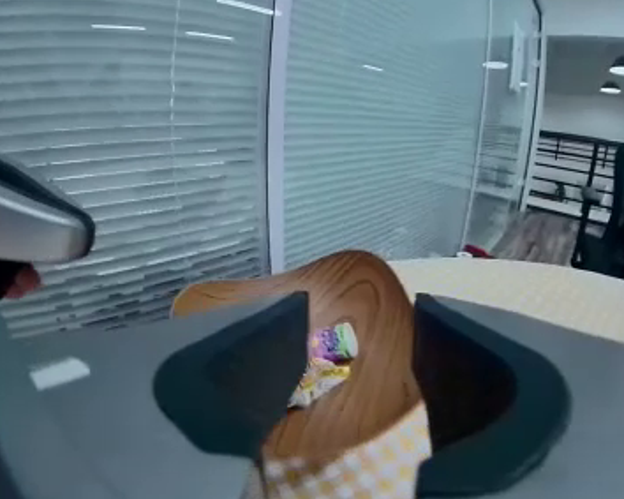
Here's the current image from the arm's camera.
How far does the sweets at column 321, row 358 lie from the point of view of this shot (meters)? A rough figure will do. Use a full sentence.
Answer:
From the lens, the sweets at column 321, row 358 is about 0.28 m away.
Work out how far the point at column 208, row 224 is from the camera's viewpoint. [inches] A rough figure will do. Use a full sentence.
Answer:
From the lens, the point at column 208, row 224 is about 19 in away.
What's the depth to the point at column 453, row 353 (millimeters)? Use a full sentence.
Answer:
The camera sees the point at column 453, row 353 at a depth of 82 mm.
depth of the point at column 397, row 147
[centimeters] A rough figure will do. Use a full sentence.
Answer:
Relative to the camera, the point at column 397, row 147 sits at a depth of 69 cm.
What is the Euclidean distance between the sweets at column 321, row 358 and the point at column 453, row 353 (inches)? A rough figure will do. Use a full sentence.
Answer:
Taking depth into account, the sweets at column 321, row 358 and the point at column 453, row 353 are 8 in apart.
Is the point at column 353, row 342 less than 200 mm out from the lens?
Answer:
no
